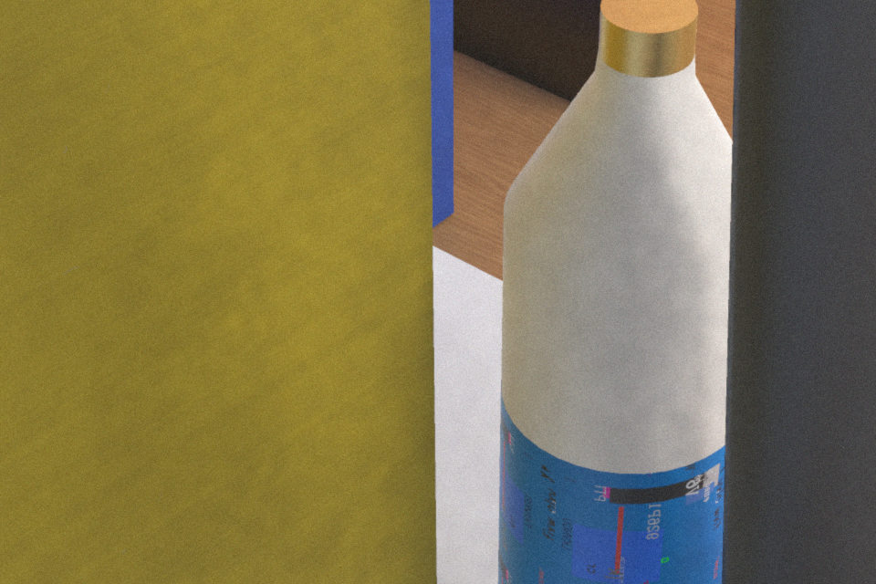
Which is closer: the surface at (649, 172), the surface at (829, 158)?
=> surface at (829, 158)
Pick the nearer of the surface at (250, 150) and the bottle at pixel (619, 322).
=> surface at (250, 150)
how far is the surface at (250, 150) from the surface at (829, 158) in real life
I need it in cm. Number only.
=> 16.9
